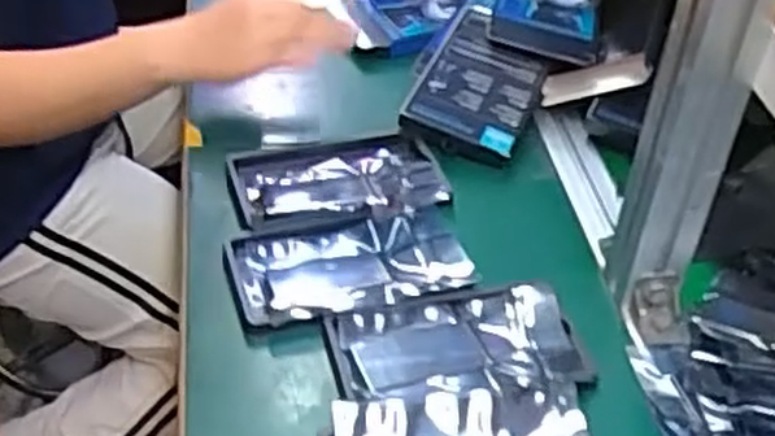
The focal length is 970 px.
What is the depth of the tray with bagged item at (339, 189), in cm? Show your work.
Edge pixels: (231, 196), (440, 168)
Physical size ≈ 16.4 cm
Apparent size = √((440 − 231)² + (196 − 168)²) = 211 px
Distance = focal length × physical size ÷ apparent size = 970 × 16.4 ÷ 211 = 75.4 cm
